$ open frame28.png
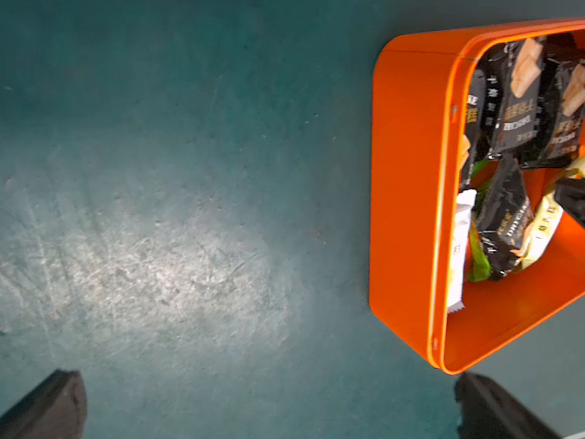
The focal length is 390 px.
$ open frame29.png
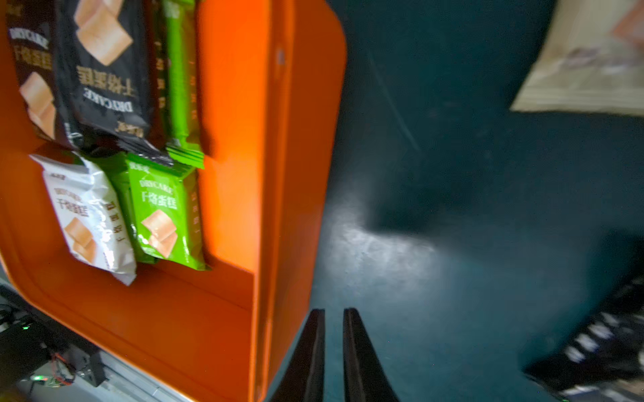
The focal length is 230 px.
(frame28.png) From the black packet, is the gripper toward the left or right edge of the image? Left.
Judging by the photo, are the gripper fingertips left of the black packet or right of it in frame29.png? Right.
